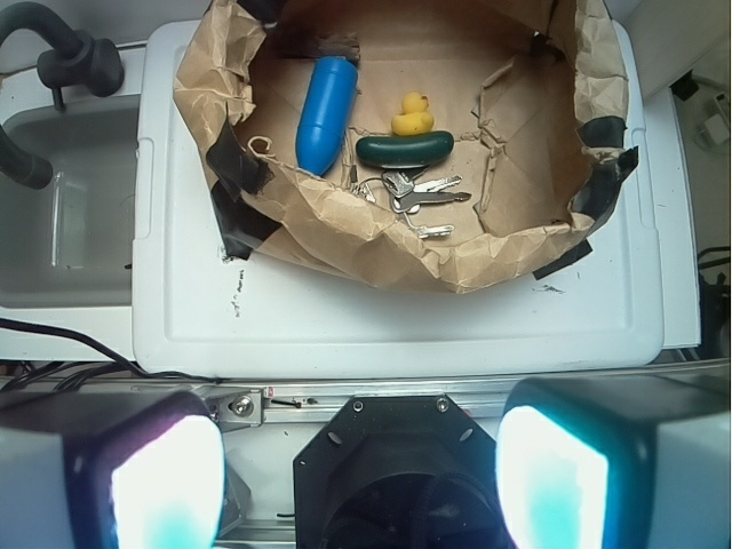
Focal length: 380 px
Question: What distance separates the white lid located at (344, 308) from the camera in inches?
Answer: 11.3

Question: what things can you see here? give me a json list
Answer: ["brown paper bag", "blue bottle-shaped object", "yellow rubber duck", "dark green pickle-shaped object", "keys", "black tape", "white plastic lid", "gray sink", "dark faucet", "black cables", "robot gripper"]

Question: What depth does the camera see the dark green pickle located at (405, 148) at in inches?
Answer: 10.8

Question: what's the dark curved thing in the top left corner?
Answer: a faucet

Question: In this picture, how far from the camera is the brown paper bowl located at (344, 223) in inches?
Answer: 7.0

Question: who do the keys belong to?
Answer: can't tell from the photo

